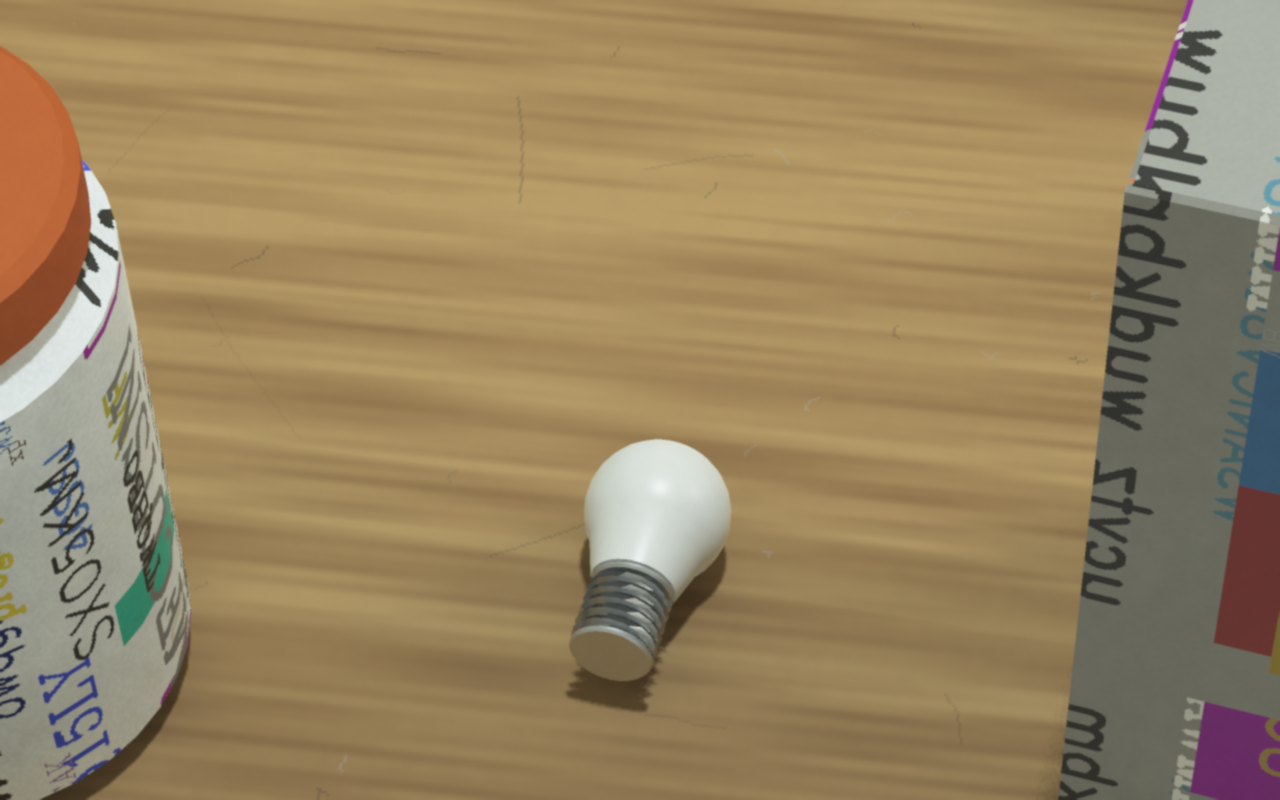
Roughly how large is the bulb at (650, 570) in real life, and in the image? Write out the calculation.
Physical size ≈ 3.9 cm
Endpoints: (639, 677), (665, 440)
Size in the image = √((665 - 639)² + (677 - 440)²) = 238 px
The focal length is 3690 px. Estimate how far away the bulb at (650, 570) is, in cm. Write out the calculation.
Distance = focal length × physical size / size in the image = 3690 × 3.9 / 238 = 60.5 cm
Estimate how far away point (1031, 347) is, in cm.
63.2
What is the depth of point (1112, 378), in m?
0.452
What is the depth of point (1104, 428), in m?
0.459
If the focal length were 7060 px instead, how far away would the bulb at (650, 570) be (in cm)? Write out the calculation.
Distance = focal length × physical size / size in the image = 7060 × 3.9 / 238 = 115.7 cm
